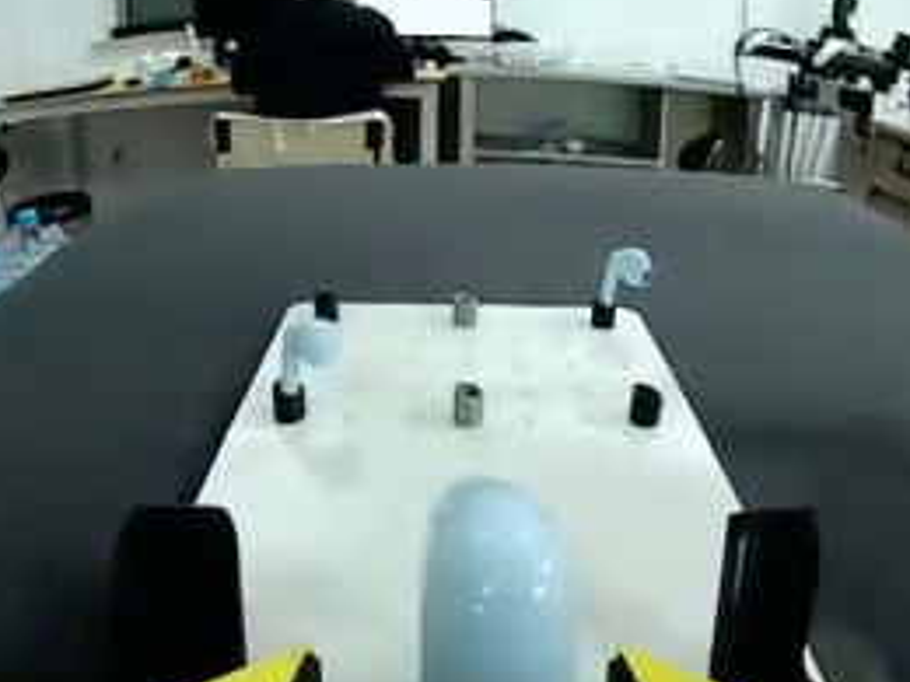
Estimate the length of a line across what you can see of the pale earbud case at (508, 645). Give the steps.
Real size: about 2.3 cm
Edges: (418, 645), (579, 645)
Size in the image = 579 - 418 = 161 px
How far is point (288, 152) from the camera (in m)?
1.67
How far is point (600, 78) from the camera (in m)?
2.16
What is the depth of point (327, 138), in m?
1.66
